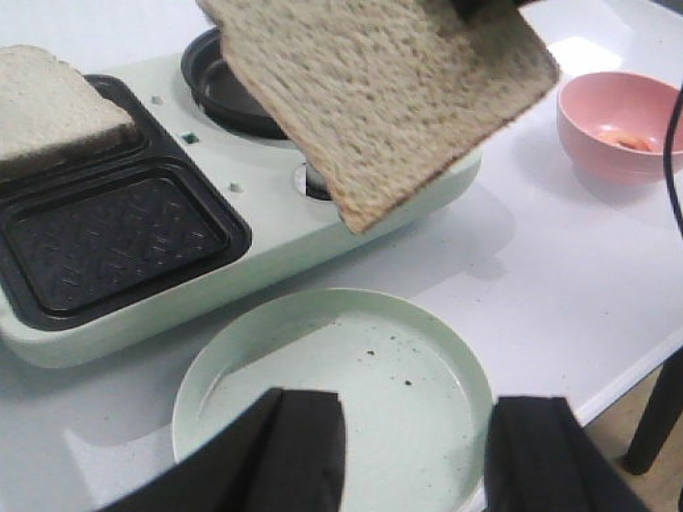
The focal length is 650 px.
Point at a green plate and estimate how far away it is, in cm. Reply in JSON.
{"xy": [410, 383], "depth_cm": 41.5}
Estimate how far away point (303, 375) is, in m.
0.410
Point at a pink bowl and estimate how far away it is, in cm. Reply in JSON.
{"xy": [612, 112], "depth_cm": 61.1}
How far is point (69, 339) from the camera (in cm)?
35.2
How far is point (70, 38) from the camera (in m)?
0.671
